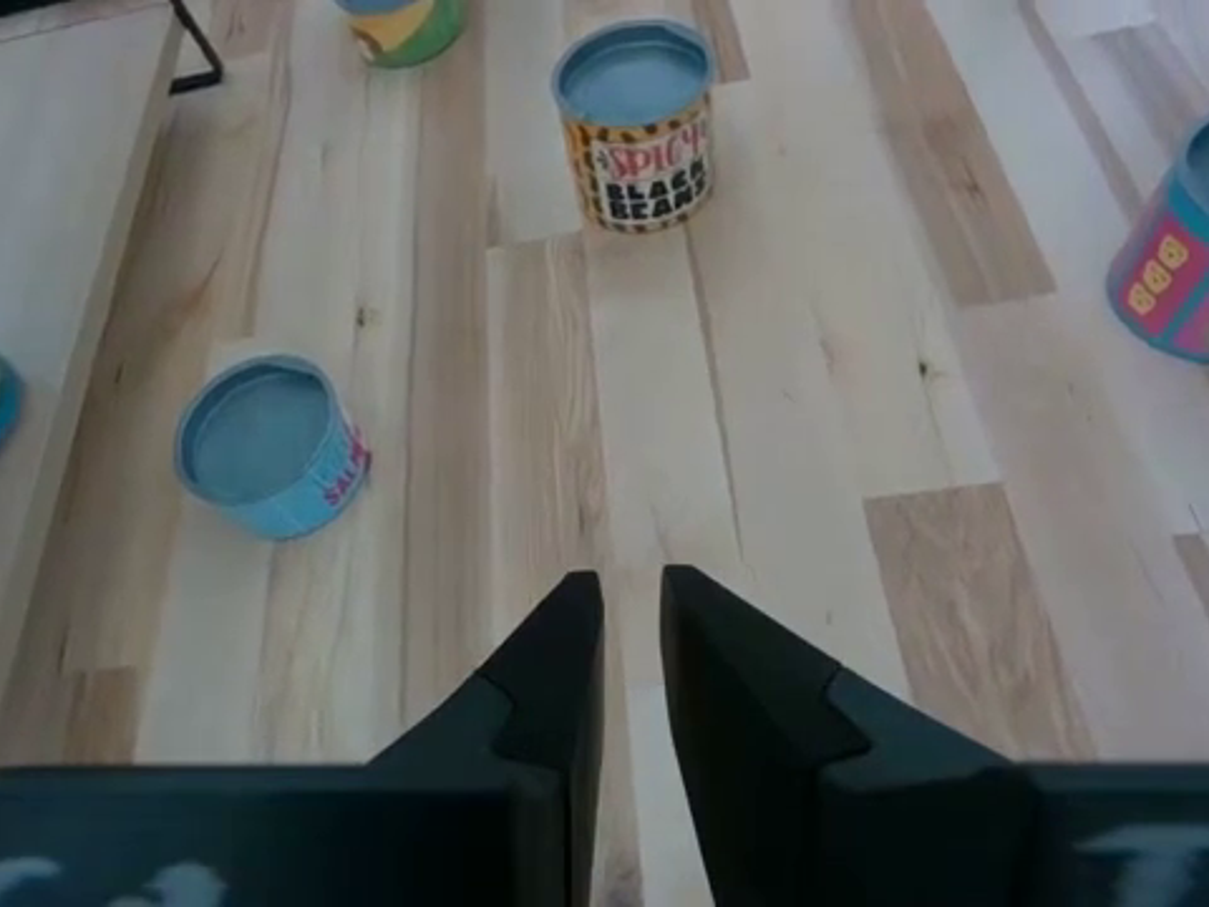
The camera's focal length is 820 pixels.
Prompt: Quick check: width of the small salmon can seen at <273, 457>, in mm? Just the number.
Response: 73

Prompt: Where along the depth axis is the small salmon can seen at <273, 457>, counting from the camera, in mm? Just the number.
Response: 309

